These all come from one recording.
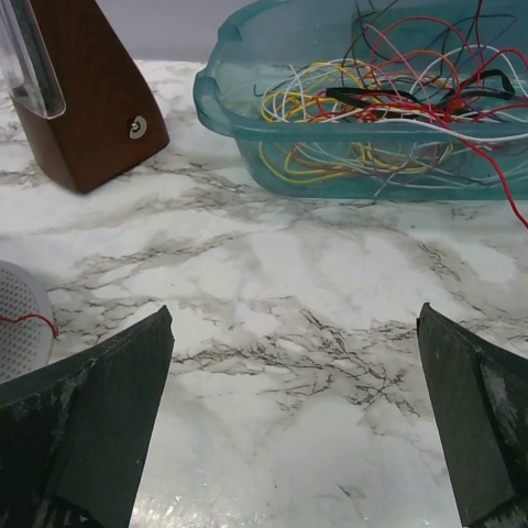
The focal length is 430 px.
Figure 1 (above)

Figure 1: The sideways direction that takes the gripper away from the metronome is right.
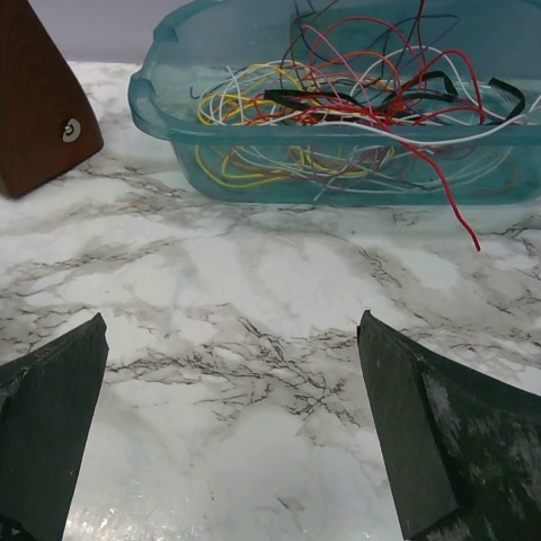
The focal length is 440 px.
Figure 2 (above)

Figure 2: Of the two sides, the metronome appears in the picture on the left.
